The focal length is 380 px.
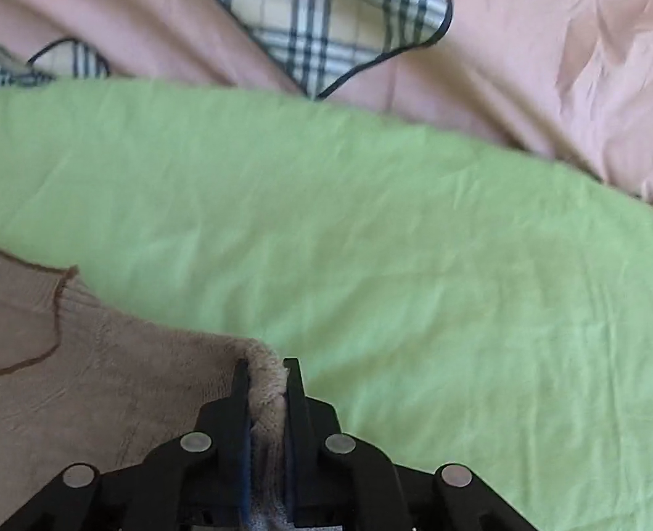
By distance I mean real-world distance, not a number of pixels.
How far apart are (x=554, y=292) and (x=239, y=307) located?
20.9cm

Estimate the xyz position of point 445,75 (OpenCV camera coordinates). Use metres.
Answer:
(0.102, -0.152, 0.271)

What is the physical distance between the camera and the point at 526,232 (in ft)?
0.835

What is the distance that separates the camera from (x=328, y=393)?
0.584ft

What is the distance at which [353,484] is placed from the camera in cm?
6.7

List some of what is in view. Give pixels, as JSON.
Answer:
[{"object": "pink cover", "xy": [576, 18]}]

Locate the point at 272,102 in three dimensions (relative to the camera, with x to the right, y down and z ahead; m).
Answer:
(-0.039, -0.130, 0.281)

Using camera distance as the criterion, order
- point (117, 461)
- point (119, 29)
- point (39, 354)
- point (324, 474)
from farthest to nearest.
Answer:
point (119, 29) → point (39, 354) → point (117, 461) → point (324, 474)

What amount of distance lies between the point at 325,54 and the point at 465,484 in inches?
12.01

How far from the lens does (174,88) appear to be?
10.92 inches

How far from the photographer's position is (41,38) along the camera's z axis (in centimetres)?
24.4

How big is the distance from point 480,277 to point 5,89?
1.586 ft

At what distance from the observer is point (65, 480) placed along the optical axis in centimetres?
5.6

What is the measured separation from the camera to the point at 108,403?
143mm

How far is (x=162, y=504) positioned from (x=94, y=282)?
0.180 metres

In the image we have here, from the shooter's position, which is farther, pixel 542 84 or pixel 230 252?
pixel 542 84

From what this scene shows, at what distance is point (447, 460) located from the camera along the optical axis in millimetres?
159

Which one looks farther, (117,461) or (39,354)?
(39,354)
